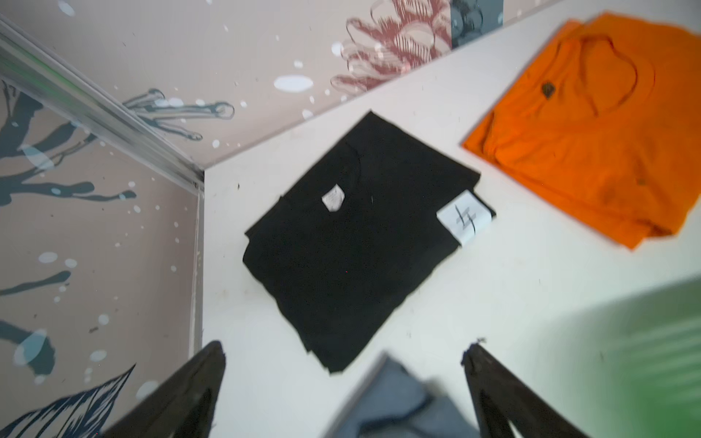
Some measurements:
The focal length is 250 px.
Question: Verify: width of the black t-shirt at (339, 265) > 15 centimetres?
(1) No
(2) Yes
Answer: (2) Yes

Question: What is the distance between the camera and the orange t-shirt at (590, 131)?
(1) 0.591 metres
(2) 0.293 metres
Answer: (2) 0.293 metres

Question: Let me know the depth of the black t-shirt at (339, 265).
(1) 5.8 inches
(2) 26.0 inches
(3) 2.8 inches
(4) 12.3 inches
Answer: (4) 12.3 inches

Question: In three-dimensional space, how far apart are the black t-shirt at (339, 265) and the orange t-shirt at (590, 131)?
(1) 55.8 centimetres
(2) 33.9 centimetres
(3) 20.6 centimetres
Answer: (2) 33.9 centimetres

